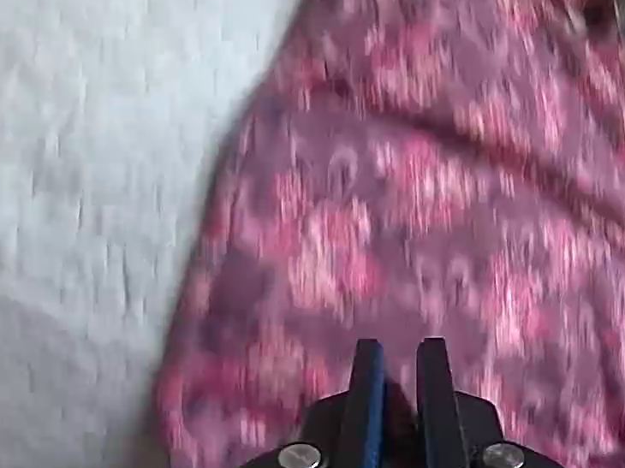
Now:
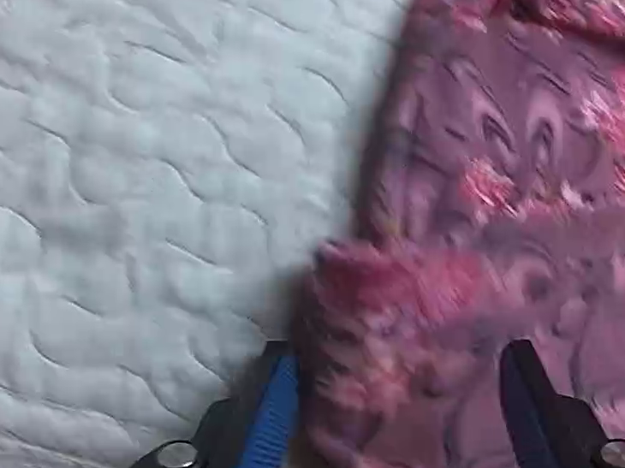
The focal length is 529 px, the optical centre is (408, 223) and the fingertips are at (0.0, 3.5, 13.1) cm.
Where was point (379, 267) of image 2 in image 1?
[213, 245]
